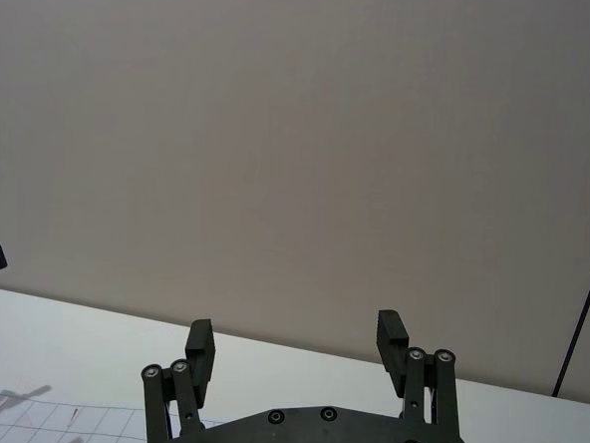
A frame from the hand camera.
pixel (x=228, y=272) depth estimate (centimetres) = 44.2
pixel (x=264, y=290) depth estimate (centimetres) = 44.0
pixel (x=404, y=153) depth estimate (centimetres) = 34.5
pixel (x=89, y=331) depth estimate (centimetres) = 46.1
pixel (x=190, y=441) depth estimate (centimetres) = 9.5
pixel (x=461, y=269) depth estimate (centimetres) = 37.6
